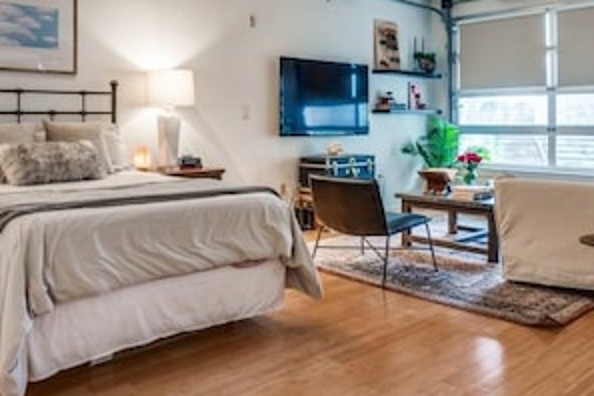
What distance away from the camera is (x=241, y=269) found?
3.18 metres

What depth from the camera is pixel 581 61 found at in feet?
22.2

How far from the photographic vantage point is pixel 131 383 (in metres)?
2.68

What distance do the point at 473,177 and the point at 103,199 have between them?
3596mm

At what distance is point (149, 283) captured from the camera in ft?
9.16

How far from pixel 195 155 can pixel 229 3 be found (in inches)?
58.4

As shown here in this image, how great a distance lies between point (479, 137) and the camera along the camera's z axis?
7.75m

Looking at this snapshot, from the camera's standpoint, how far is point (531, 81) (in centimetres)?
716

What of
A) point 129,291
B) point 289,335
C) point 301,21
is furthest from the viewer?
point 301,21

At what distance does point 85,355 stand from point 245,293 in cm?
88

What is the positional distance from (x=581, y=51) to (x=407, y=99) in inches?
78.9

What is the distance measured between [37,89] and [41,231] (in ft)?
7.72

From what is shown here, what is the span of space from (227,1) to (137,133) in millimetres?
1580

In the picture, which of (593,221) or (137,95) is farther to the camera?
(137,95)

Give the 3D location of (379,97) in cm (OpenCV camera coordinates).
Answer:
(97, -123, 722)

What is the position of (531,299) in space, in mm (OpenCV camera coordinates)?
(1402, 585, 3857)

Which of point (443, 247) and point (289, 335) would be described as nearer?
point (289, 335)

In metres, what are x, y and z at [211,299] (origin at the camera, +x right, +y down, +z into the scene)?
(-0.43, 0.49, 3.05)

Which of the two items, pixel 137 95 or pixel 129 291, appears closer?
pixel 129 291

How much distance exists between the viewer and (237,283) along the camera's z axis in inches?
124

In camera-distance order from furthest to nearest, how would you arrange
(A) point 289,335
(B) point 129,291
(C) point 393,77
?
1. (C) point 393,77
2. (A) point 289,335
3. (B) point 129,291

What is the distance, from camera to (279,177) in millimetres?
6178

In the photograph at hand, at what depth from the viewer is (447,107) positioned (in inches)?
311
